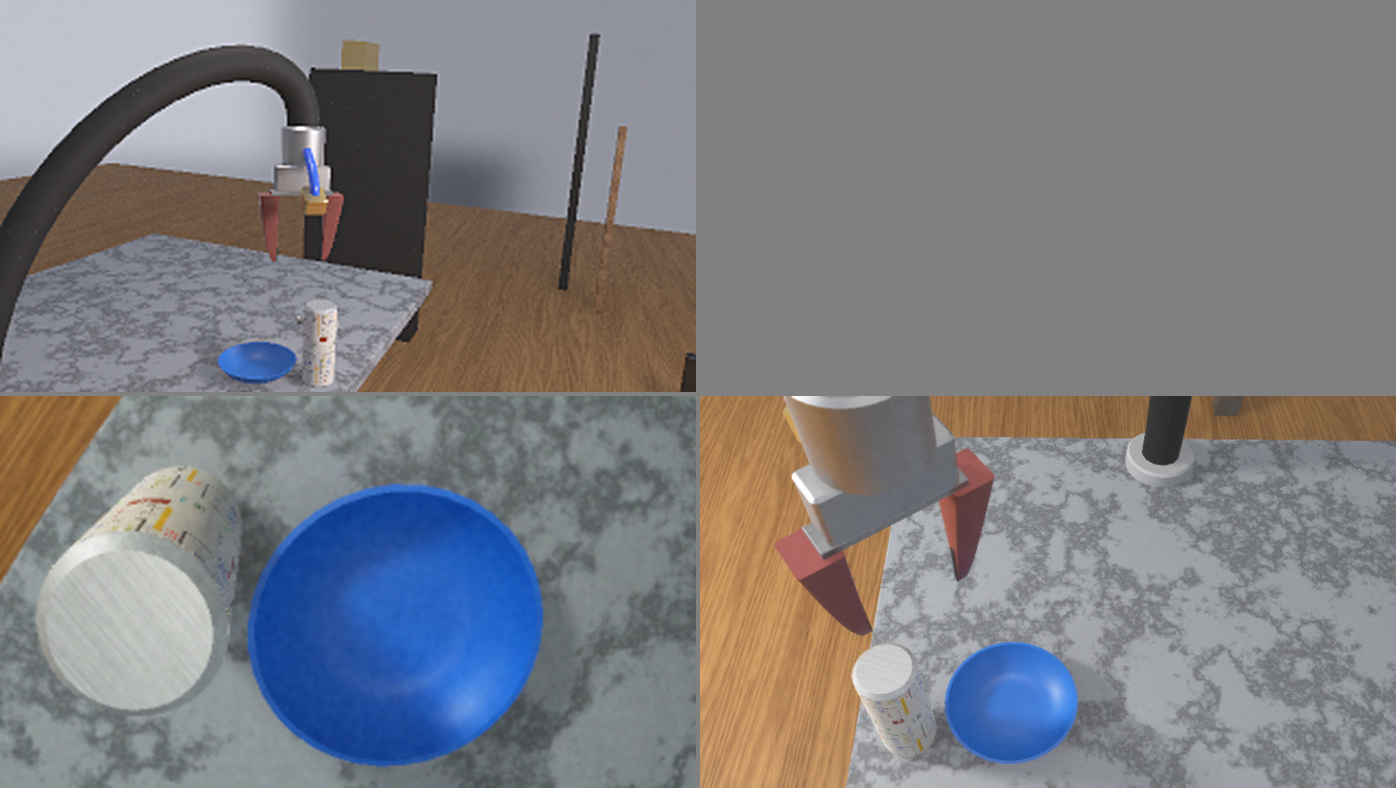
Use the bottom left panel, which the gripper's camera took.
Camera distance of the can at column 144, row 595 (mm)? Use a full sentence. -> The can at column 144, row 595 has a depth from the camera of 177 mm.
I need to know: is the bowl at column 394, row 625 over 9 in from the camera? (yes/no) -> yes
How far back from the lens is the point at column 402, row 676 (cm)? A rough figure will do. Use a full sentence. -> The distance between the lens and the point at column 402, row 676 is 34 cm.
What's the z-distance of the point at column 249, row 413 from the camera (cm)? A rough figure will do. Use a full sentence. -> The point at column 249, row 413 appears at a camera distance of 30 cm.
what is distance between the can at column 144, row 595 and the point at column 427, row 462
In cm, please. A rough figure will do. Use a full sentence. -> The can at column 144, row 595 and the point at column 427, row 462 sit about 17 cm from each other.
